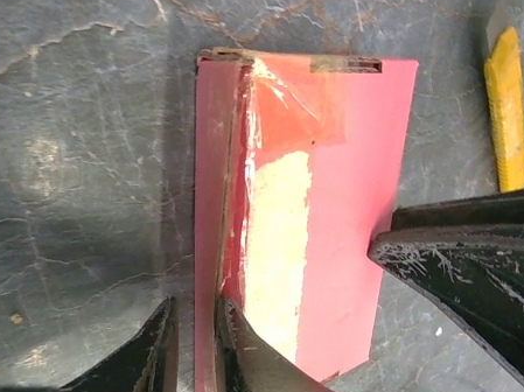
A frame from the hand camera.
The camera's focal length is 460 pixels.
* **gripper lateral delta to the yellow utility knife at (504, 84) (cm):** 15.7 right
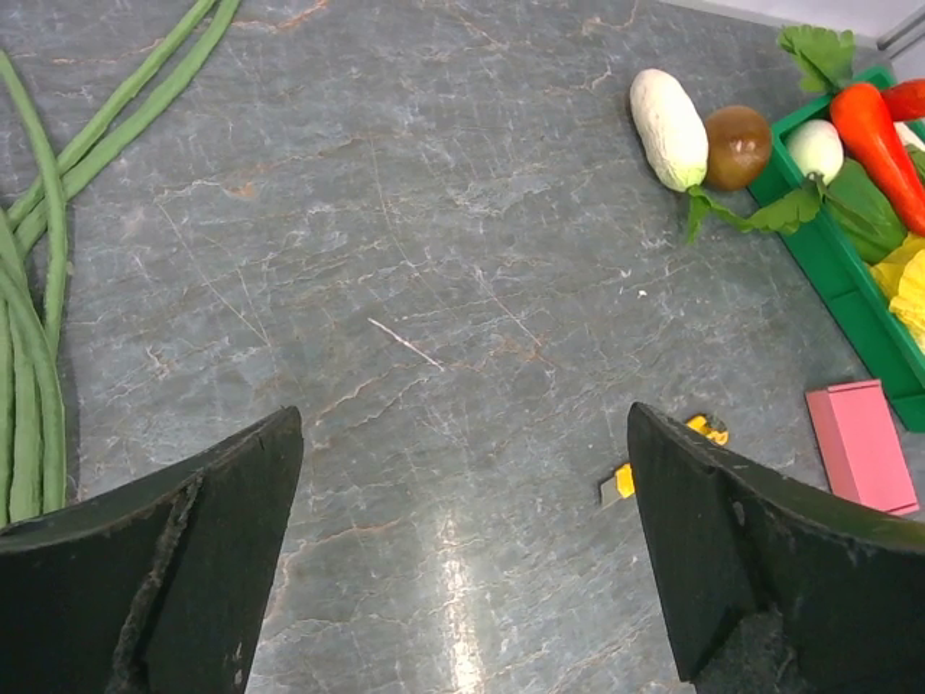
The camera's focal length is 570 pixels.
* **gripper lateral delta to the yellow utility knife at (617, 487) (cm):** 12.2 right
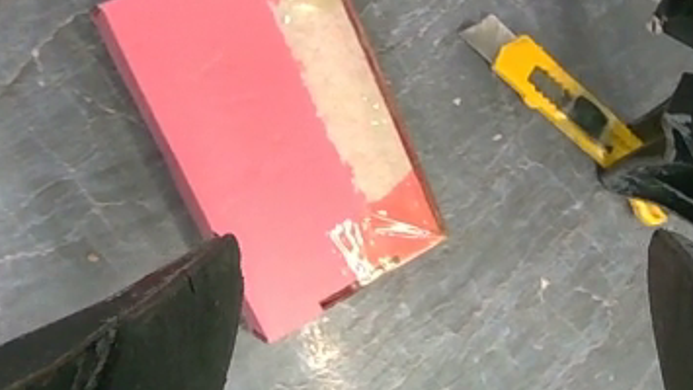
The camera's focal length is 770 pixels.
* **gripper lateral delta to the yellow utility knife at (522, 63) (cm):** 3.4 right
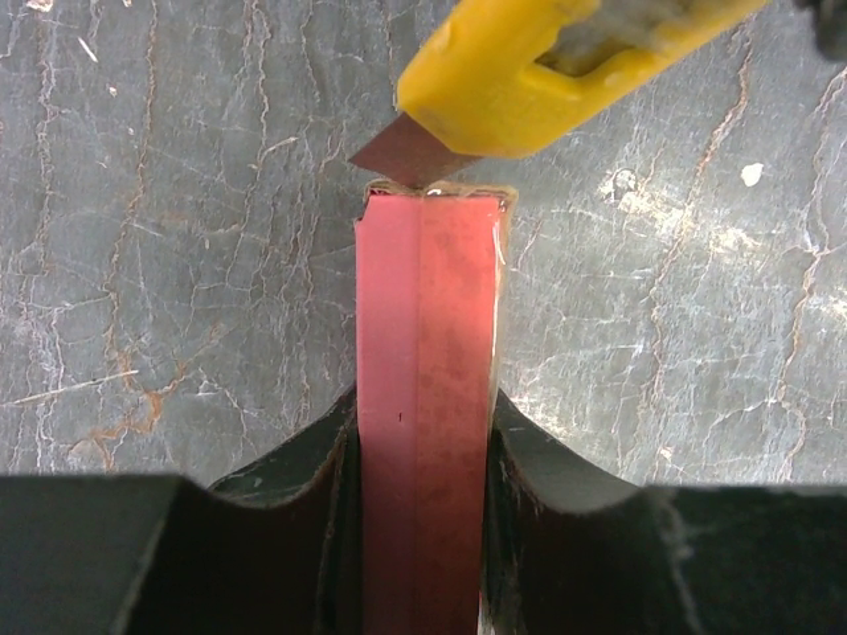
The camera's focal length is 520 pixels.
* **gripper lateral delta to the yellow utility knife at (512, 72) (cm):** 1.0 right
